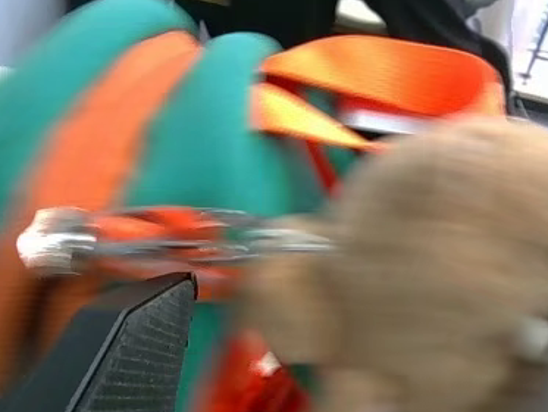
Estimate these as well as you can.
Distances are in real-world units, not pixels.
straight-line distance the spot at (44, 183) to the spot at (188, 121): 1.4 in
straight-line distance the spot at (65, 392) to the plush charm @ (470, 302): 2.5 in
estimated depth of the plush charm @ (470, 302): 3.7 in
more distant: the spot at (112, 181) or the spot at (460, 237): the spot at (112, 181)
